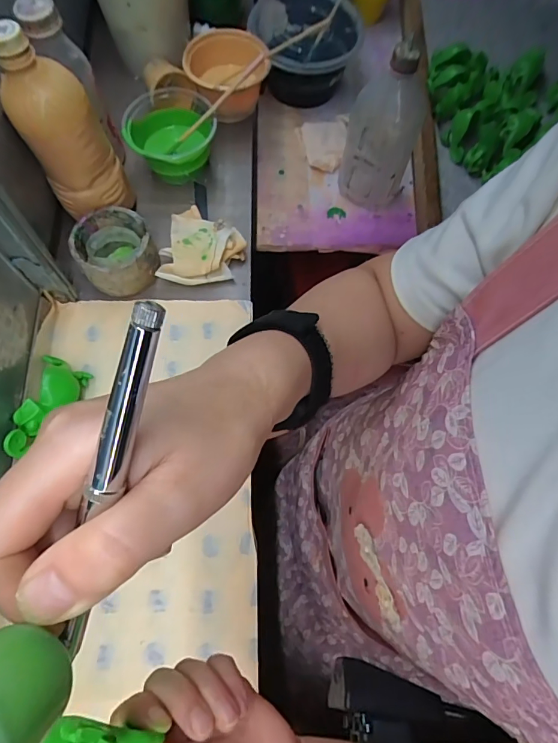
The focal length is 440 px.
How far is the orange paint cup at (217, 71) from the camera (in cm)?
60.9
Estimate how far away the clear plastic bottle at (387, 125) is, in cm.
55.9
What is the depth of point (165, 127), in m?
0.55
